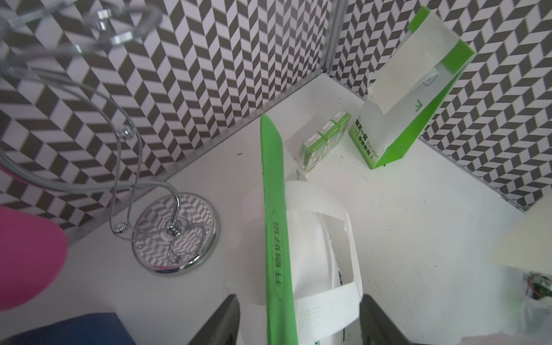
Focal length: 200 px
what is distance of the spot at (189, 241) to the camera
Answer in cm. It's roughly 38 cm from the lens.
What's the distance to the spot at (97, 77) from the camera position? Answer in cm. Depth: 30 cm.
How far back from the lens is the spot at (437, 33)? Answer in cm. That's 30 cm.
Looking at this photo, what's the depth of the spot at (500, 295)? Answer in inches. The spot at (500, 295) sits about 14 in away.
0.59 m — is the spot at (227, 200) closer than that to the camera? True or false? true
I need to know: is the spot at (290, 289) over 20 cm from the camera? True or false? false
